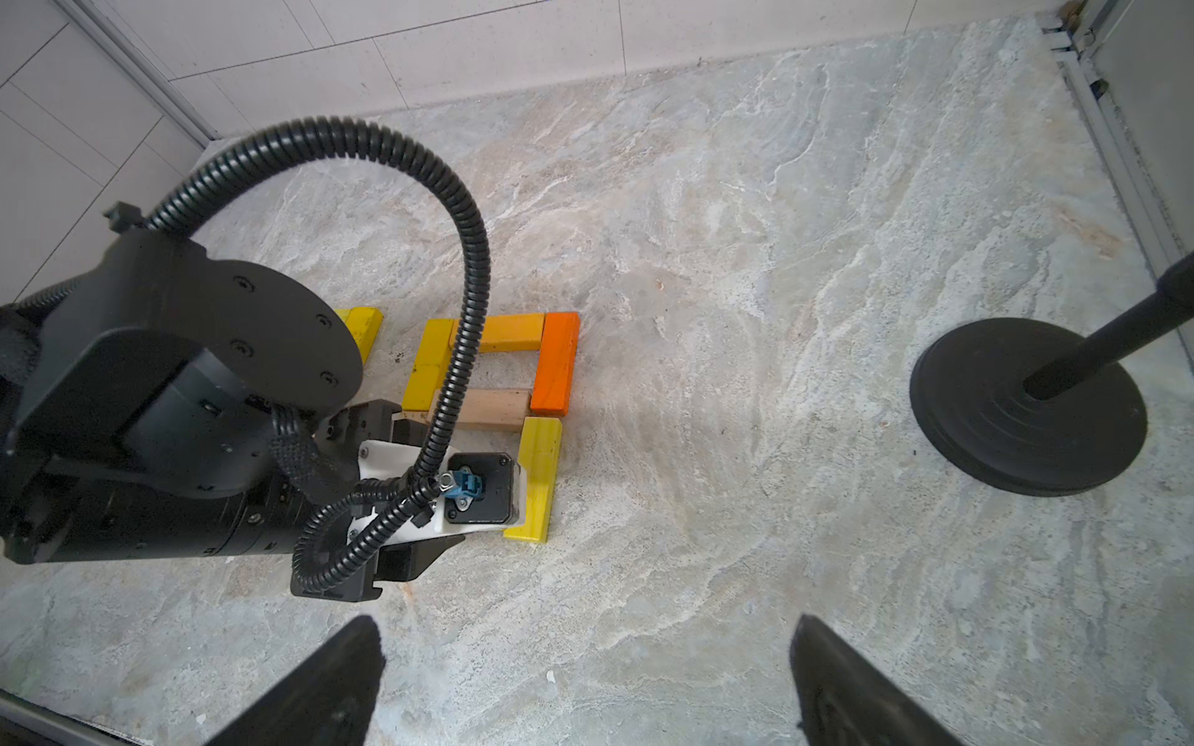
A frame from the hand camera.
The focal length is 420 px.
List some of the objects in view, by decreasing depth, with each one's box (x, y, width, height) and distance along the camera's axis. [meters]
1. yellow wooden block: [336, 307, 48, 56], 0.417 m
2. yellow wooden block: [480, 313, 65, 39], 0.379 m
3. yellow wooden block: [401, 319, 53, 92], 0.377 m
4. orange wooden block: [530, 312, 50, 105], 0.344 m
5. yellow wooden block: [504, 417, 58, 126], 0.325 m
6. black round stand: [910, 255, 284, 241], 0.262 m

